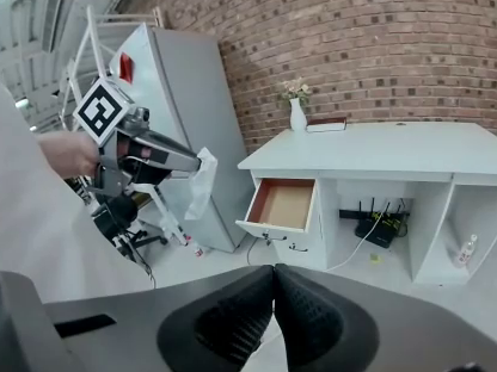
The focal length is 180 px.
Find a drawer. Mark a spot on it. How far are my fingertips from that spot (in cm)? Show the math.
Where the fingertips would meet: at (257, 257), depth ~ 10.7 cm
Drawer: at (278, 212), depth ~ 93.4 cm
Forward = object depth - fingertip depth = 93.4 - 10.7 = 82.7 cm
Right of the fingertips ~ 6.0 cm
Down from the fingertips ~ 16.1 cm
Total distance = sqrt(forward**2 + right**2 + down**2) = sqrt(82.7**2 + 6.0**2 + 16.1**2) = 84.5 cm
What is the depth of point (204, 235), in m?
1.43
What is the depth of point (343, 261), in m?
1.11
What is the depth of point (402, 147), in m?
0.70
